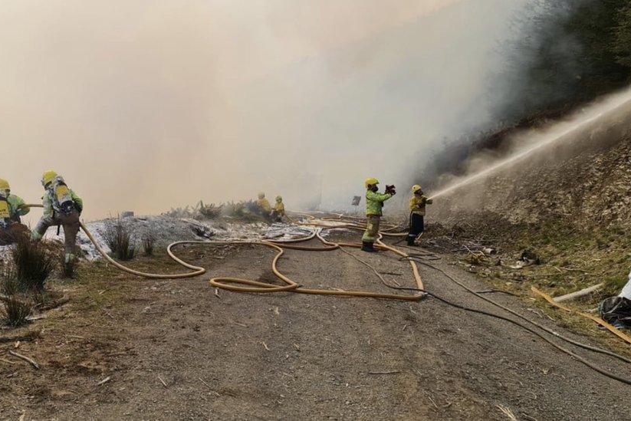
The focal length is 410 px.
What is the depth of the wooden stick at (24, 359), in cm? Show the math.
Opposite edges: (9, 349), (39, 367)
Real size ≈ 35.5 cm
Size in pixels = √((39 - 9)² + (367 - 349)²) = 35 px
Depth = focal length × real size / size in pixels = 410 × 35.5 / 35 = 415.9 cm
